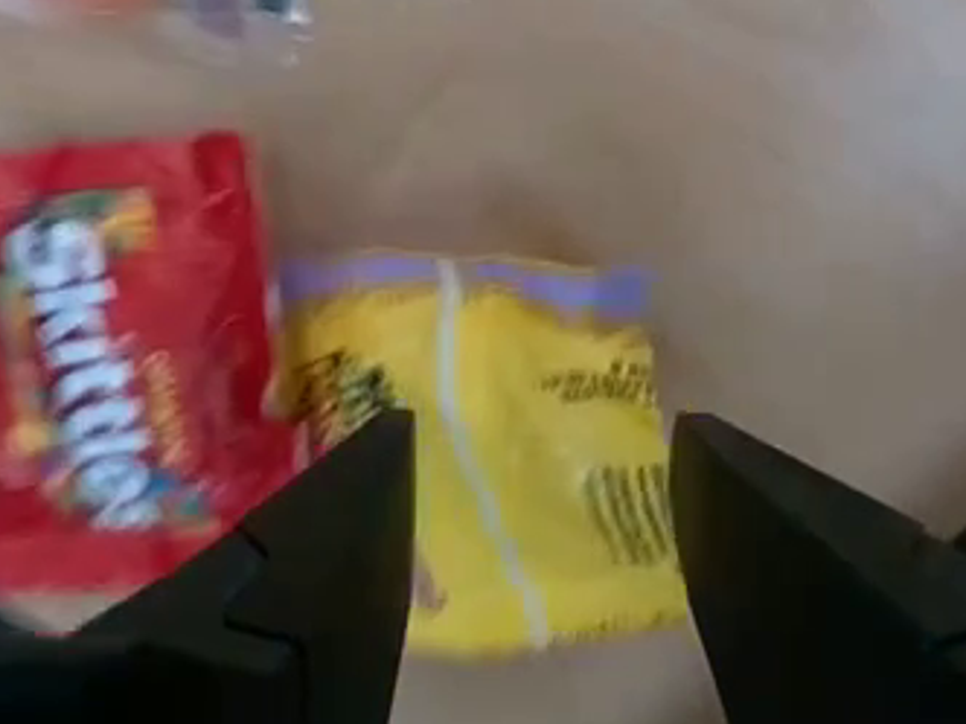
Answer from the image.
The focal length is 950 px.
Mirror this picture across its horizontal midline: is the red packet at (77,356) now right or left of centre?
left

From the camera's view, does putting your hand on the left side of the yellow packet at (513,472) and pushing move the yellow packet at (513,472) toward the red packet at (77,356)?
no

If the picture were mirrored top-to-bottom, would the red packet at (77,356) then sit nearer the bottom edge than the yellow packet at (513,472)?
yes

